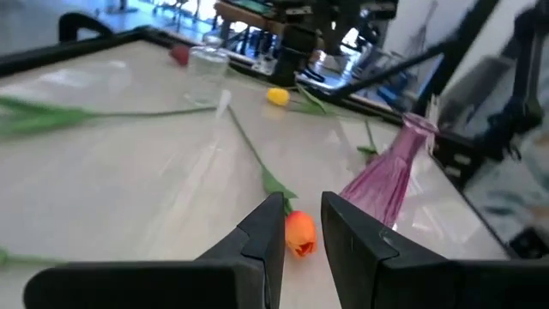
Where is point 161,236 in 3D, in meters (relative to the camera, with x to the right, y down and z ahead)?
(-0.102, 0.070, 0.245)

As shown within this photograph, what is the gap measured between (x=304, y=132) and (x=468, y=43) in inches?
17.62

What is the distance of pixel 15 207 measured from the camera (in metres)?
0.224

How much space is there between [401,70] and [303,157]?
420 mm

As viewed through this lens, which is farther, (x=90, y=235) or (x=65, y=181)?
(x=65, y=181)

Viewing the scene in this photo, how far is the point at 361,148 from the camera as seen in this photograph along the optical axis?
0.543 meters

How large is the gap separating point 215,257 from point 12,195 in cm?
27.1

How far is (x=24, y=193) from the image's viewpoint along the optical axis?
0.775 feet

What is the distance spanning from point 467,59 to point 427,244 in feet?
1.679

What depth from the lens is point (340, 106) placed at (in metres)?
0.749

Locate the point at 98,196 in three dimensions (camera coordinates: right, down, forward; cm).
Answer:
(-16.7, 3.7, 25.7)

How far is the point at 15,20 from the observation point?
9.491ft

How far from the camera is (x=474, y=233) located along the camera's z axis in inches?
16.61

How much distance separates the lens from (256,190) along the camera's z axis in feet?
1.118

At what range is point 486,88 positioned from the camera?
2191 millimetres

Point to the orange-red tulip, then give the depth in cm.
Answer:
(299, 233), 25.5 cm

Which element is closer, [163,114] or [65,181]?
[65,181]

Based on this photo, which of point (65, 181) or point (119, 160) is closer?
point (65, 181)
